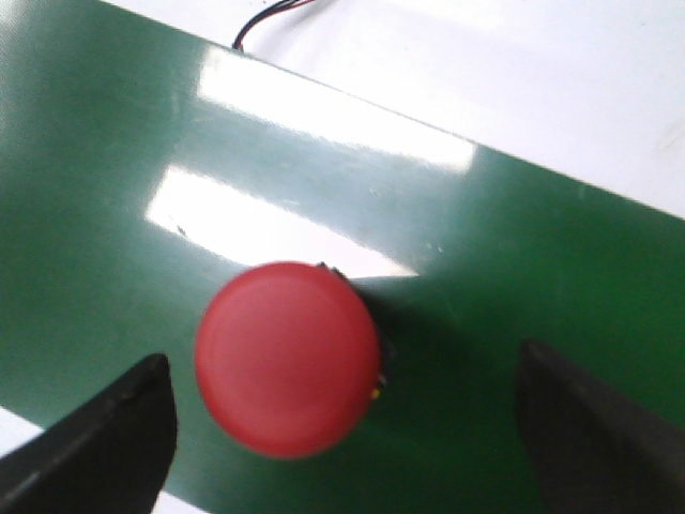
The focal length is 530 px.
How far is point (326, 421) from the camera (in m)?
0.104
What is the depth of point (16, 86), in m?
0.200
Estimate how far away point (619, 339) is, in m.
0.170
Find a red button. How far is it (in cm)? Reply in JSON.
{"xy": [289, 352], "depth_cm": 10.6}
